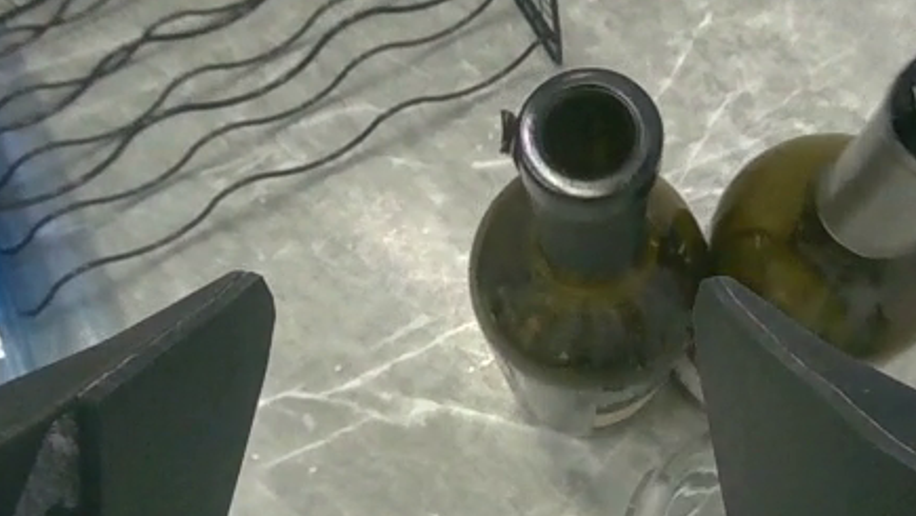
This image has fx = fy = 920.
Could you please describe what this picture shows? Seen from above between two dark gripper fingers, two green glass bottles stand on a grey, marble-patterned surface near a wavy black wire rack, with something blue at the left edge.
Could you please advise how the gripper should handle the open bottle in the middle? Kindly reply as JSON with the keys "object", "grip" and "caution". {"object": "open green glass bottle", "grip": "close the fingers gently and evenly around the neck or body", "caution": "keep it upright in case it holds liquid, and avoid knocking the bottle beside it"}
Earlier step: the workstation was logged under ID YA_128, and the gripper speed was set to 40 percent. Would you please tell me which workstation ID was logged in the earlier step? The workstation ID logged was YA_128.
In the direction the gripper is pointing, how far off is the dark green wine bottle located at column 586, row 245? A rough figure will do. Approx. 4 centimeters.
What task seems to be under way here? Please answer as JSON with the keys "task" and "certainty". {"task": "possibly picking up a bottle, perhaps to place it on the wire rack", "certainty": "moderate"}
